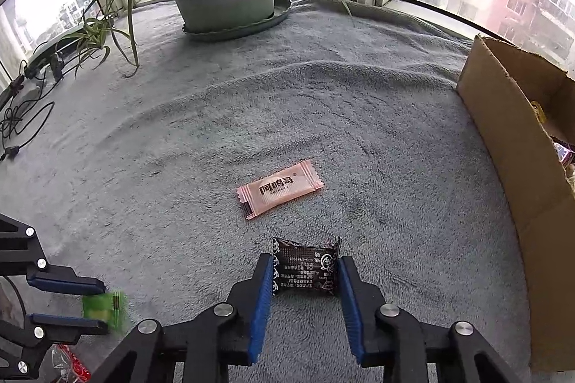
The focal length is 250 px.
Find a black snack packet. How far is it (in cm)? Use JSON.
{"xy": [300, 267], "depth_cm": 11.6}
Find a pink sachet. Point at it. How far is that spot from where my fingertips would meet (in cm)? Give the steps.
Where the fingertips would meet: pixel (305, 268), depth ~ 12.9 cm
Pink sachet: pixel (293, 182), depth ~ 14.5 cm
Forward = object depth - fingertip depth = 14.5 - 12.9 = 1.6 cm
Right of the fingertips ~ -0.7 cm
Down from the fingertips ~ -4.6 cm
Straight-line distance = sqrt(forward**2 + right**2 + down**2) = sqrt(1.6**2 + (-0.7)**2 + (-4.6)**2) = 4.9 cm
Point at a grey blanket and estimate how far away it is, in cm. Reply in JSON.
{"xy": [131, 175], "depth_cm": 15.9}
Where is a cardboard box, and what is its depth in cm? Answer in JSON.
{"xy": [501, 78], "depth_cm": 11.8}
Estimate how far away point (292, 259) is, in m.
0.12
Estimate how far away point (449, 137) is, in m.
0.16
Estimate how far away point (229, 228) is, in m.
0.14
